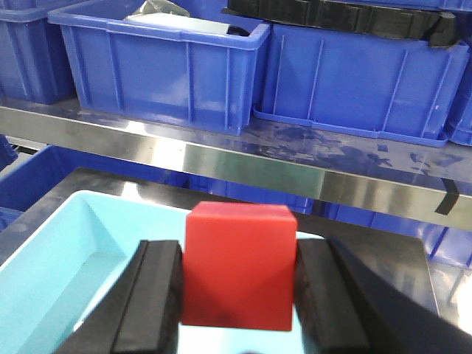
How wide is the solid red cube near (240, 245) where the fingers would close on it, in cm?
3.4 cm
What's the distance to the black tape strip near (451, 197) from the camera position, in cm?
51.4 cm
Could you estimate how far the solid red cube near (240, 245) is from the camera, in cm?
10.9 cm
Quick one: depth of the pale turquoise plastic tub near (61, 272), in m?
0.440 m
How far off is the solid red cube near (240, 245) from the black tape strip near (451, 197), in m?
0.503 m
